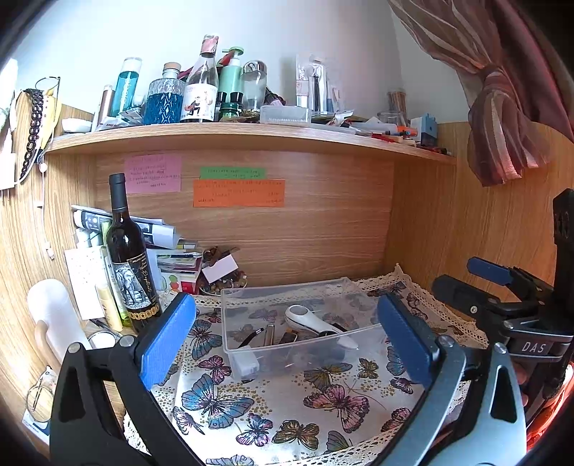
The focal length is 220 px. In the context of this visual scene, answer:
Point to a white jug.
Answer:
(54, 315)

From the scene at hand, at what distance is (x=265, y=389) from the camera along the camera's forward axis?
0.248m

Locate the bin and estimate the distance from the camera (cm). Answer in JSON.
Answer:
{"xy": [251, 319], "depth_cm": 40.5}

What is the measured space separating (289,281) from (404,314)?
0.495 meters

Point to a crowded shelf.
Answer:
(251,138)

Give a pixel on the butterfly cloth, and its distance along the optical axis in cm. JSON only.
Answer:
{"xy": [273, 405], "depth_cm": 22.2}

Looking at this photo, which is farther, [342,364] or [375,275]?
[375,275]

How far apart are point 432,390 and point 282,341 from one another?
0.329 m

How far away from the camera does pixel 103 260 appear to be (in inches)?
11.32

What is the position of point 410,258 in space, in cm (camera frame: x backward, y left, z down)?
(-50.7, -31.9, 7.0)

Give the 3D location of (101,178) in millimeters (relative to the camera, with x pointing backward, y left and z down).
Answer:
(-371, 439, -126)

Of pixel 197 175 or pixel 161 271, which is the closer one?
pixel 161 271

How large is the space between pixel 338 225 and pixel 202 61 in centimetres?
47.9

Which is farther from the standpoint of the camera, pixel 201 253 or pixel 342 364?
pixel 201 253

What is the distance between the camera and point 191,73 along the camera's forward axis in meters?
0.244

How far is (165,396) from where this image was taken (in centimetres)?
19.8

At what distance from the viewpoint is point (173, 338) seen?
0.081m

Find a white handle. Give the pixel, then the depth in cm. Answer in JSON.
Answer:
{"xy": [309, 319], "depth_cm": 36.8}

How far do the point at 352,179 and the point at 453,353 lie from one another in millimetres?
523

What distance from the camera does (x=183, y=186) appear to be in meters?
0.439

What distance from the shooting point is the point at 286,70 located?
1.429 ft

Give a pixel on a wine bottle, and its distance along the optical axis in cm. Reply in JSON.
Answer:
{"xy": [129, 258], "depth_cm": 27.1}

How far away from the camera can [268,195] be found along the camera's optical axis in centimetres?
49.6
